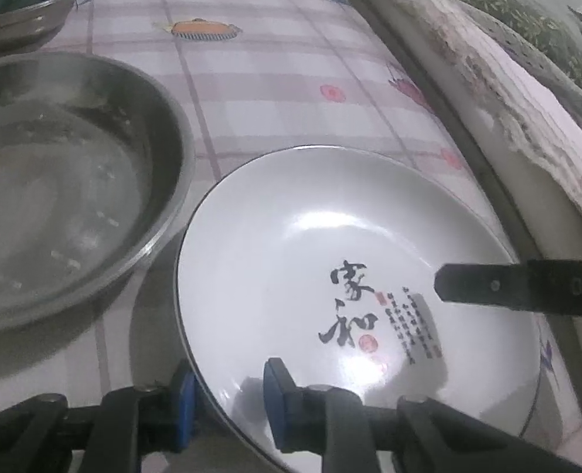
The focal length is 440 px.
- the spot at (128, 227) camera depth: 20.1 centimetres.
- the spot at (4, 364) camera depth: 15.1 centimetres.
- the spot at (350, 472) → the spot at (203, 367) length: 8.9 centimetres.
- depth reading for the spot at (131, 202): 21.1 centimetres.
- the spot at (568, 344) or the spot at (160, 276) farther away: The spot at (568, 344).
